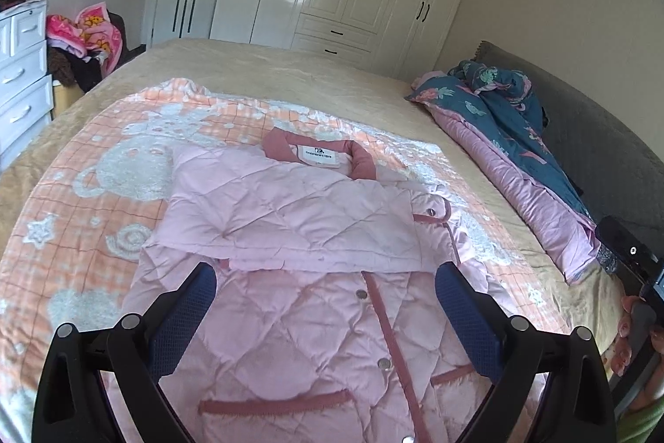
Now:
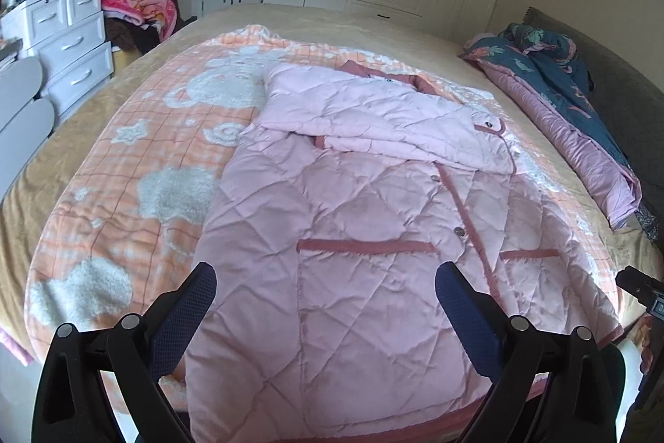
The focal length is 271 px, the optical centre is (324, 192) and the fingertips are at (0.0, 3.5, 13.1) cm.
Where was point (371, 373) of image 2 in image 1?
out of view
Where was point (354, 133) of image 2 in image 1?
[262, 257]
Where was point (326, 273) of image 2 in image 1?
[229, 438]
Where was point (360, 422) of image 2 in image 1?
out of view
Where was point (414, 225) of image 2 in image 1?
[328, 371]
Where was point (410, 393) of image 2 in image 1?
out of view
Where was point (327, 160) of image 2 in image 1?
[231, 290]
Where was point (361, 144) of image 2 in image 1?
[272, 264]
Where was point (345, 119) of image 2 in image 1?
[251, 241]
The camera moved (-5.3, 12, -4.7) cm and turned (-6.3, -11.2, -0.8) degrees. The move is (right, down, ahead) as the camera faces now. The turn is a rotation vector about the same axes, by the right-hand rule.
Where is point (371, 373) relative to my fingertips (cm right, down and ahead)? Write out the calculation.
In image 1: out of view, so can't triangulate
Depth by eye ≈ 17.6 cm
Right of the camera ≈ 3.7 cm
Down from the camera ≈ 14.2 cm
From the fingertips = (right, down, depth) - fingertips = (3.7, 14.2, 17.6) - (0.0, 3.5, 13.1) = (3.7, 10.7, 4.5) cm
Between the fingers? no
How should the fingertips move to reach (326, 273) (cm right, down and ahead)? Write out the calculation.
In image 1: (229, 438)
Lens distortion: too large to triangulate
Depth by eye ≈ 22.9 cm
Right of the camera ≈ 0.2 cm
Down from the camera ≈ 7.1 cm
From the fingertips = (right, down, depth) - fingertips = (0.2, 7.1, 22.9) - (0.0, 3.5, 13.1) = (0.2, 3.6, 9.8) cm
Between the fingers? no
